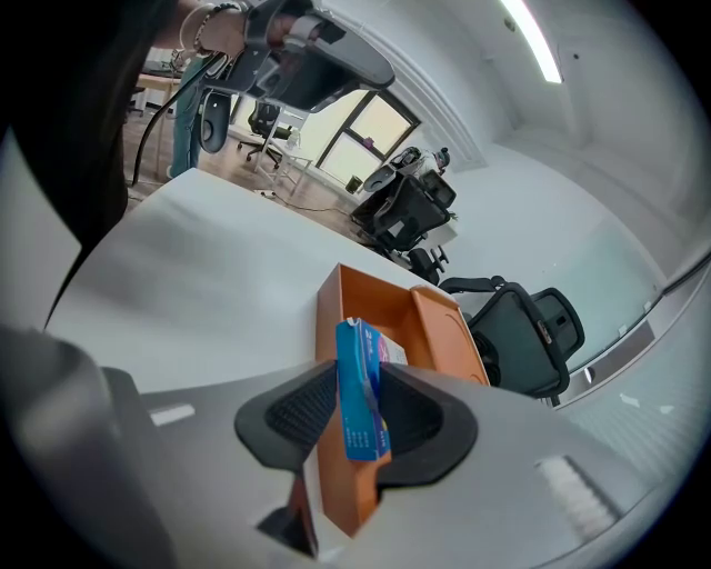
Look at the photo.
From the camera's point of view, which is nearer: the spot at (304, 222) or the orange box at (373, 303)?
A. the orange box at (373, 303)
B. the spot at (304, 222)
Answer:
A
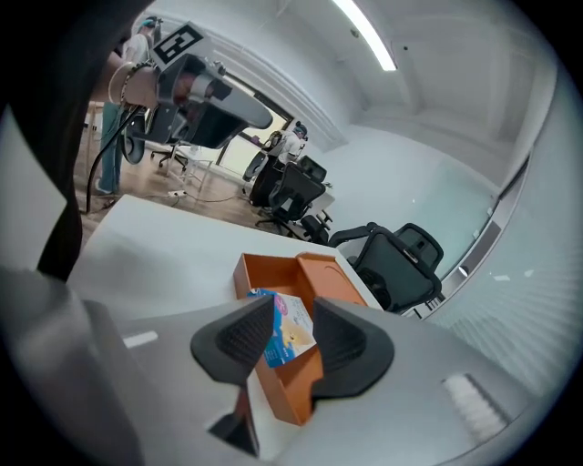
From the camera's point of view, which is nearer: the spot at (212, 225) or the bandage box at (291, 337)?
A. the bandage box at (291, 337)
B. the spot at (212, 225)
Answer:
A
